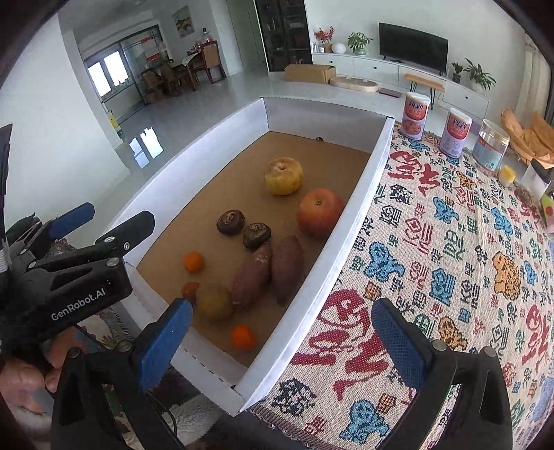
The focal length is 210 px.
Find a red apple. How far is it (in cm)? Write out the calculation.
Pixel: (320, 210)
Endpoints: (308, 233), (329, 190)
Span in pixels = √((329 - 308)² + (233 - 190)²) = 48 px
Physical span ≈ 6.5 cm
Distance from the camera = focal length · physical span / span in pixels = 210 · 6.5 / 48 = 28.4 cm
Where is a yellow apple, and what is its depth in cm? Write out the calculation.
Pixel: (283, 174)
Endpoints: (264, 176), (303, 176)
Span in pixels = 303 - 264 = 39 px
Physical span ≈ 6.1 cm
Distance from the camera = focal length · physical span / span in pixels = 210 · 6.1 / 39 = 32.8 cm
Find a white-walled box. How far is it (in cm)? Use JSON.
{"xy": [233, 386], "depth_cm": 13.3}
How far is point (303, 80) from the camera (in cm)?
223.2
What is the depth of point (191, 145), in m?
0.333
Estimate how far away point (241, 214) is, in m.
0.327
